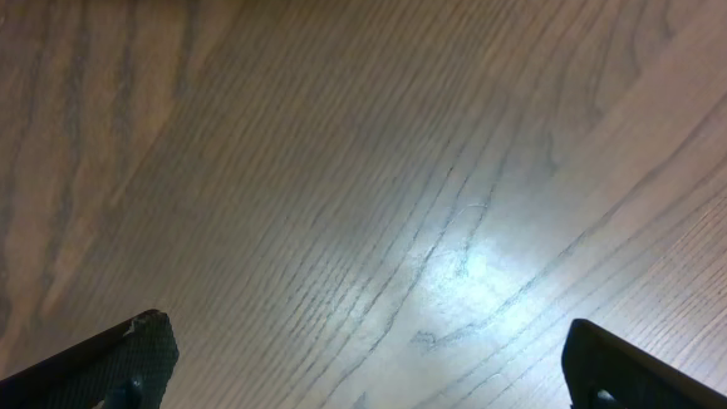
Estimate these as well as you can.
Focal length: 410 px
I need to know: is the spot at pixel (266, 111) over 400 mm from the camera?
no
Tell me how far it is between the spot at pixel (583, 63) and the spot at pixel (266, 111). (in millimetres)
I get 159 mm.
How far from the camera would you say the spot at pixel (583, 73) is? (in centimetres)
20.3 cm.
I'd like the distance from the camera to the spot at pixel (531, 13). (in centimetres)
Estimated at 19.2 cm.
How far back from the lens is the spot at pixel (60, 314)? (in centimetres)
21.8 cm from the camera.
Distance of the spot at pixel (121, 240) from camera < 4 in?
no
